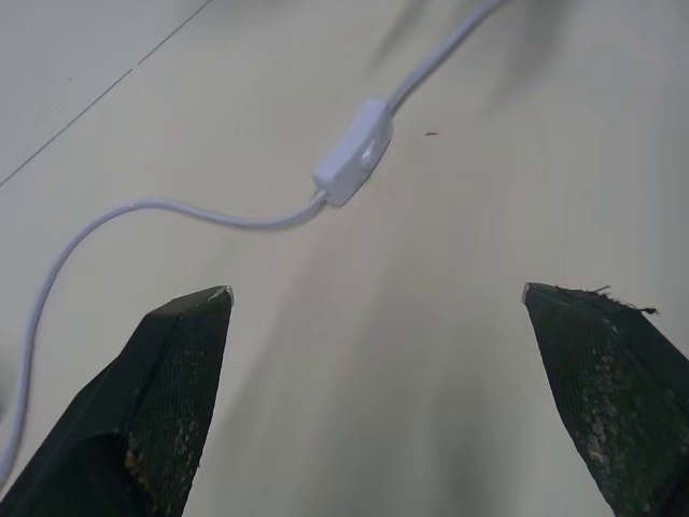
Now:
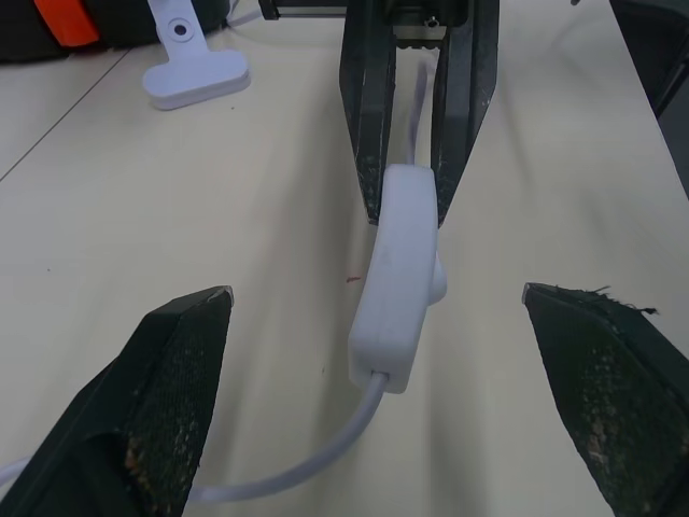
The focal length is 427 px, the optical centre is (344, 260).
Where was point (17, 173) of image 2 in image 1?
[183, 30]
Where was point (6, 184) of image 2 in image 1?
[174, 37]
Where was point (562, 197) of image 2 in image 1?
[649, 102]
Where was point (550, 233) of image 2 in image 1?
[624, 130]
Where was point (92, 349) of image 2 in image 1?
[222, 156]
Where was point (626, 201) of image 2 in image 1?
out of view
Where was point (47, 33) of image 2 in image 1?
out of view
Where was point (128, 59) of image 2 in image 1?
out of view
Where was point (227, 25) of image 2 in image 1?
out of view
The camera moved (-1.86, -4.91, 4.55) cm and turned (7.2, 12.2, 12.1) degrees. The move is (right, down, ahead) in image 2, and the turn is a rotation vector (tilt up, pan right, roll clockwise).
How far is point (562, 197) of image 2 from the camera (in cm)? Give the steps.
Same point in image 1: (649, 102)
Lens distortion: small
Without the rotation = (649, 102) rotated by (-7.2, -12.2, -12.1) degrees = (492, 131)
Parallax in x = 492 − 562 = -70 px
Pixels from centre = 492 − 344 = 148 px
Depth = (focal length × move right − pixels from centre × move ahead) ÷ parallax = (427 × (-1.86) − 148 × 4.55) ÷ (-70) = (-794.22 − 673.4) ÷ (-70) = -1467.62 ÷ (-70) = 21.0 cm
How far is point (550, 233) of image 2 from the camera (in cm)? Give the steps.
Same point in image 1: (624, 130)
Lens distortion: small
Without the rotation = (624, 130) rotated by (-7.2, -12.2, -12.1) degrees = (479, 157)
Parallax in y = 157 − 233 = -76 px
Pixels from centre = 157 − 260 = -103 px
Depth = (focal length × move down − pixels from centre × move ahead) ÷ parallax = (427 × (-4.91) − (-103) × 4.55) ÷ (-76) = (-2096.57 − (-468.65)) ÷ (-76) = -1627.92 ÷ (-76) = 21.4 cm
